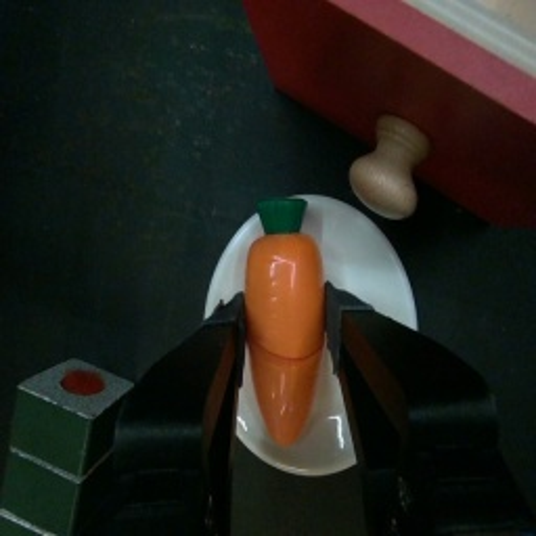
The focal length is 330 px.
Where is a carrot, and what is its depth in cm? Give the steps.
Location: (285, 325)
Opposite edges: (248, 322), (323, 322)
Span in pixels = 323 - 248 = 75 px
True span: about 3.0 cm
Depth = focal length * true span / span in pixels = 330 * 3.0 / 75 = 13.2 cm
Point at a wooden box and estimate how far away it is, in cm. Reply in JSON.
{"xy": [417, 86], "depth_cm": 7.5}
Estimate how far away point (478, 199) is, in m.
0.124
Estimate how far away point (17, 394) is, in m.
0.137
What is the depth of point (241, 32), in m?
0.155
